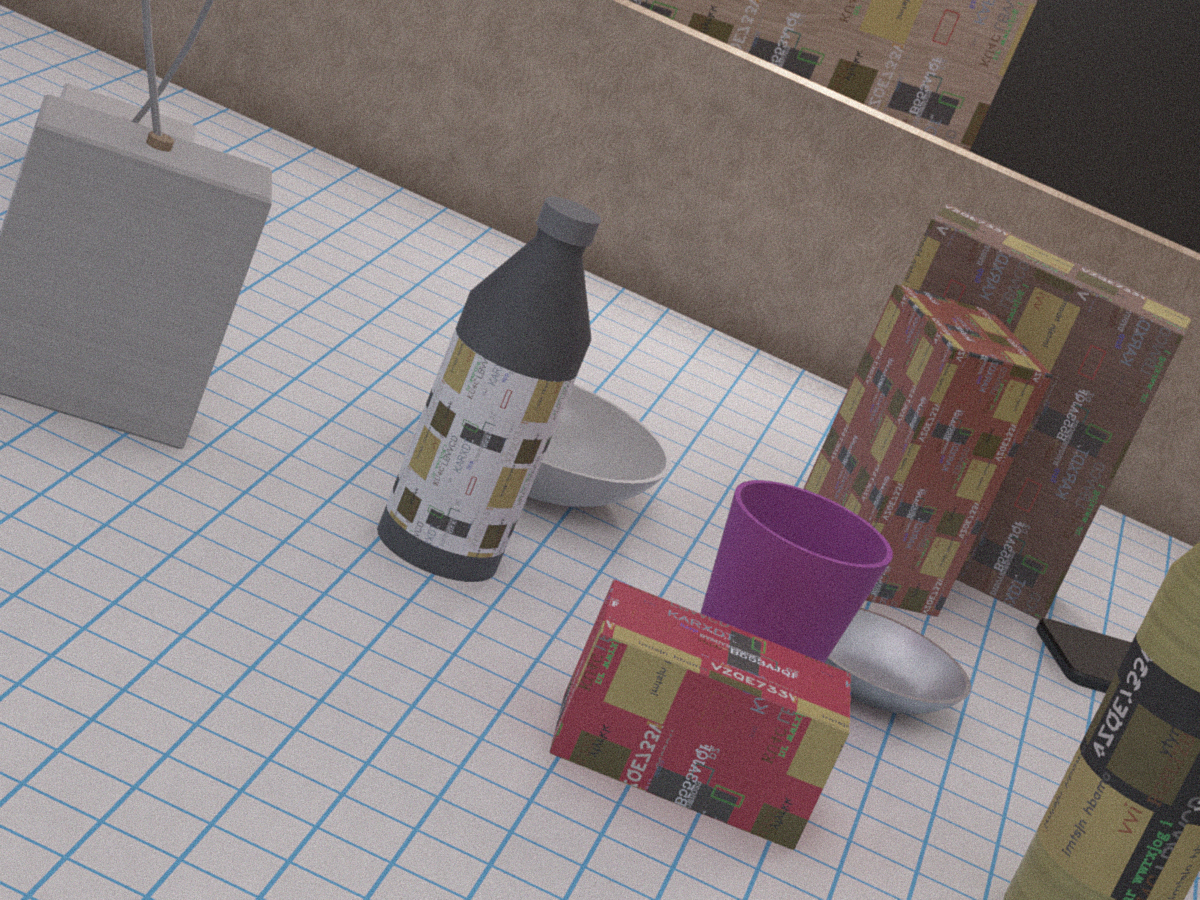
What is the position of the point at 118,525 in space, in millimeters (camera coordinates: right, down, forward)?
(-233, 37, 1371)

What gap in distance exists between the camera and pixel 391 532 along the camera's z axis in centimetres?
146.5

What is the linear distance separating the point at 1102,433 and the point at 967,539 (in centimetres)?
11.4

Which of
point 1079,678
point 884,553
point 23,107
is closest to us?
point 884,553

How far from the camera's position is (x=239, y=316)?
5.533ft

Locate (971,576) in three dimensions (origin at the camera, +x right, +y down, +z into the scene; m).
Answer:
(0.228, 0.078, 1.740)

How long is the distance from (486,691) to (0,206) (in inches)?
20.78

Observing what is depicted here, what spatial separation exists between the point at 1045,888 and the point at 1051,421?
433mm

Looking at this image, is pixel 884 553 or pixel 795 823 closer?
pixel 795 823

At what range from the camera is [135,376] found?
1.459 metres

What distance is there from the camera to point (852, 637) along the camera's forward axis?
5.147 ft

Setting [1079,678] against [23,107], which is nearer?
[1079,678]

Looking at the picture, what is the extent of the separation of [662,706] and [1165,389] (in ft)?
2.578

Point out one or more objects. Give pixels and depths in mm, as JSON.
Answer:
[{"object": "bowl", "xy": [897, 667], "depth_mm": 1566}]

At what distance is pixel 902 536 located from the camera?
1.640 m

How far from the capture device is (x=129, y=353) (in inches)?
57.21

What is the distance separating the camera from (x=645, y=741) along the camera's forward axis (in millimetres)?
1318

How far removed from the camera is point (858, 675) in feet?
4.886
